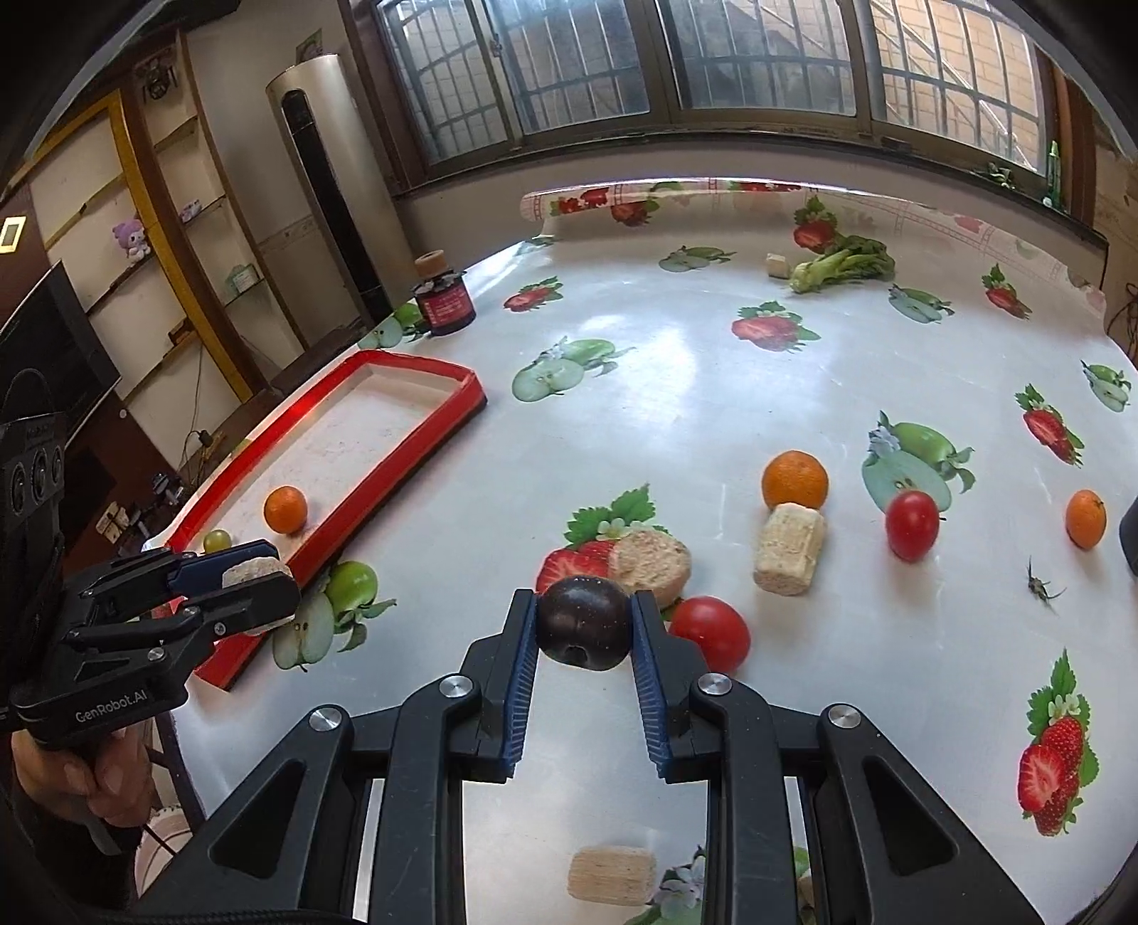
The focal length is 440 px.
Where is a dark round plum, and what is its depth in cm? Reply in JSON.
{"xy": [585, 623], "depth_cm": 10.9}
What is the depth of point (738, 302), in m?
0.363
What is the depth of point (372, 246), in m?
1.586
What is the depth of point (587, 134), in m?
1.200
